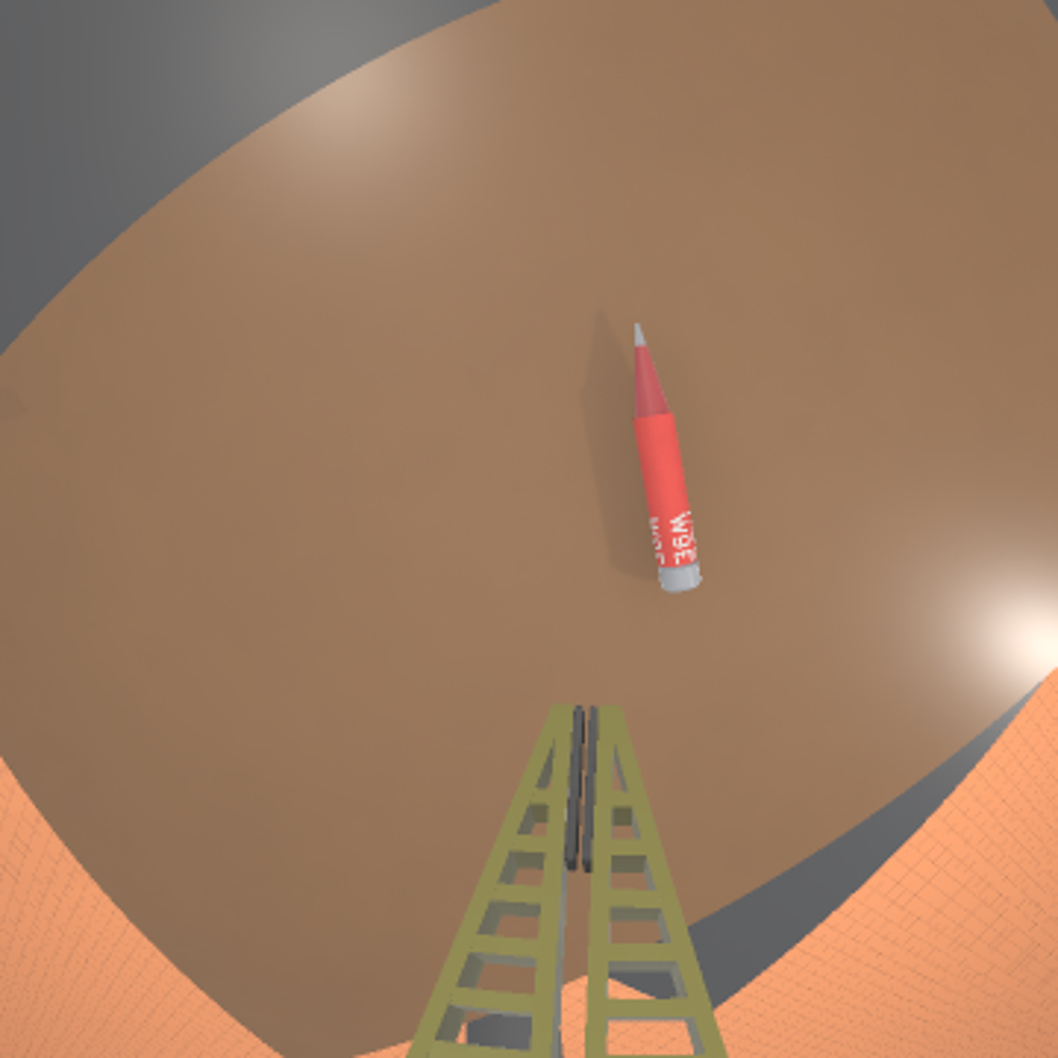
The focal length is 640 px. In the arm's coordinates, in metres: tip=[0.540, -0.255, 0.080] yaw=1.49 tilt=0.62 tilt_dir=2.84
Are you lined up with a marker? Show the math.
Marker: pixel (662, 477)
Going straight down, the gripper lands at: (558, 583)
Gap right in the picture ≈ 0.035 m
Gap up in the picture ≈ 0.040 m
Picture right, in the arm's axes = (cos(yaw), sin(yaw)) = (cos(1.49), sin(1.49)) = (0.081, 0.997)
Picture up, in the arm's axes = (-sin(yaw), cos(yaw)) = (-0.997, 0.081)
Move = gap right × picture right + gap up × picture up = 0.035 × (0.081, 0.997) + 0.040 × (-0.997, 0.081) = (-0.037, 0.038) m
Target = tip + move = (0.540, -0.255) + (-0.037, 0.038) = (0.503, -0.217) m
Distance to move = √((-0.037)² + 0.038²) = 0.053 m
Lined up (within 0.02 m)? 0.053 ≥ 0.02, so no
